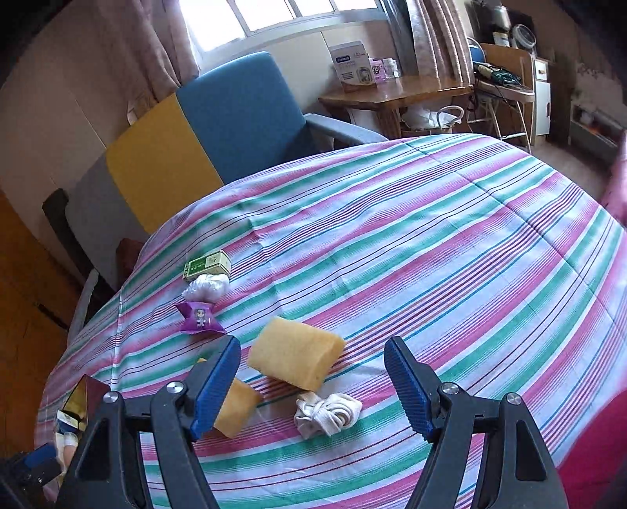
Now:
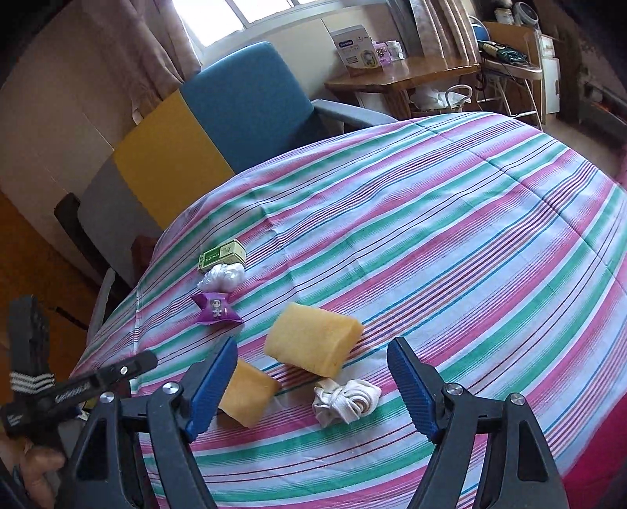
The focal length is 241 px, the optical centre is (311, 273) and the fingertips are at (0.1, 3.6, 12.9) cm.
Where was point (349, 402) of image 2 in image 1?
[331, 415]
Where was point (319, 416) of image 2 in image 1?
[301, 428]
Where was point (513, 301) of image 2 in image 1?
[493, 320]
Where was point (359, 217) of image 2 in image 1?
[344, 235]
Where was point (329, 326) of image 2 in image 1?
[312, 341]
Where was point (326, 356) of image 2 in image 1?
[309, 370]
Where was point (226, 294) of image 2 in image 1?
[210, 304]
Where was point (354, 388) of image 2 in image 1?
[335, 401]
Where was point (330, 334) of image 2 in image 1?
[314, 348]
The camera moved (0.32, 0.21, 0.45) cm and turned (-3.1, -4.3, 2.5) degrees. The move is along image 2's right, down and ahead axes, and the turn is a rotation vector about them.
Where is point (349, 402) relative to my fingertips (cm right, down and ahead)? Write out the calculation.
Same point in image 1: (331, 415)
Lens distortion: too large to triangulate
Depth ≈ 15.2 cm
Right of the camera ≈ 2.7 cm
Down from the camera ≈ 9.2 cm
From the fingertips = (right, down, depth) − fingertips = (2.7, 9.2, 15.2) − (0.1, 3.6, 12.9) = (2.6, 5.6, 2.3) cm
Is that point where the fingertips would close? no
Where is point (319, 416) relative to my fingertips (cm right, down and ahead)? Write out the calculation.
Same point in image 1: (301, 428)
Lens distortion: too large to triangulate
Depth ≈ 16.4 cm
Right of the camera ≈ 0.6 cm
Down from the camera ≈ 11.1 cm
From the fingertips = (right, down, depth) − fingertips = (0.6, 11.1, 16.4) − (0.1, 3.6, 12.9) = (0.5, 7.5, 3.5) cm
Is that point where the fingertips would close? no
